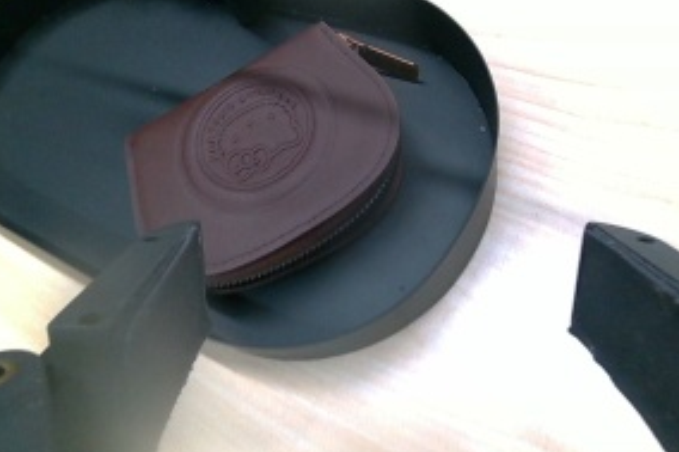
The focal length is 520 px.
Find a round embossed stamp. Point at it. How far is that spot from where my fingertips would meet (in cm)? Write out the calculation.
Where the fingertips would meet: pixel (384, 249), depth: about 11.2 cm
Round embossed stamp: pixel (273, 168), depth: about 18.9 cm
Ahead = object depth - fingertip depth = 18.9 - 11.2 = 7.7 cm
Right of the fingertips: about -3.4 cm
Down from the fingertips: about -2.5 cm
Straight-line distance = sqrt(ahead^2 + right^2 + down^2) = sqrt(7.7^2 + (-3.4)^2 + (-2.5)^2) = 8.8 cm
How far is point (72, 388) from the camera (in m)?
0.07
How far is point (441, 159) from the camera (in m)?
0.20
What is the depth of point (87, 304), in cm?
7.1
